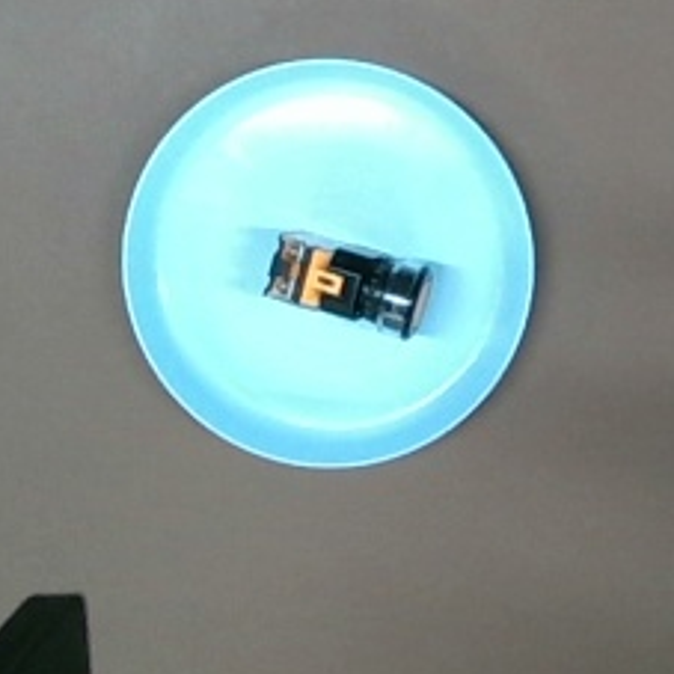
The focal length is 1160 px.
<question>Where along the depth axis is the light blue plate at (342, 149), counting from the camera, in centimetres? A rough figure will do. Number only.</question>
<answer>53</answer>
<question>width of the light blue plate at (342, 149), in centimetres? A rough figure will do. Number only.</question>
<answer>19</answer>
